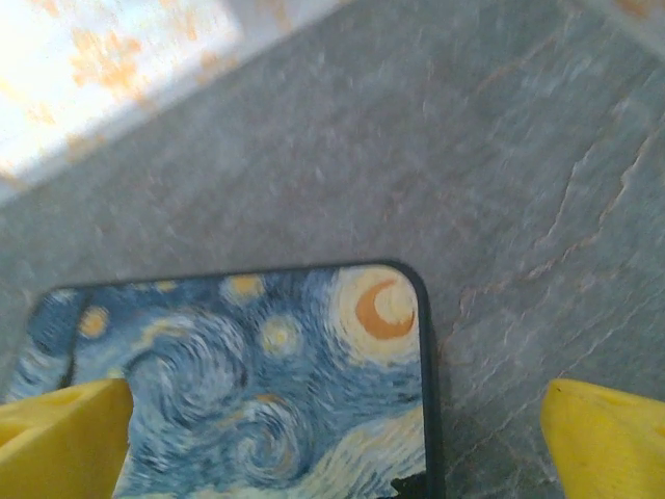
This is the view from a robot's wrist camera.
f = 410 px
**Question:** Estimate the distance between the camera and point (622, 315).
**Answer:** 17.9cm

**Question:** Let me know the depth of point (41, 27).
**Answer:** 28.9cm

**Question:** How far from the camera would you say point (519, 150) is?
**Answer:** 22.6cm

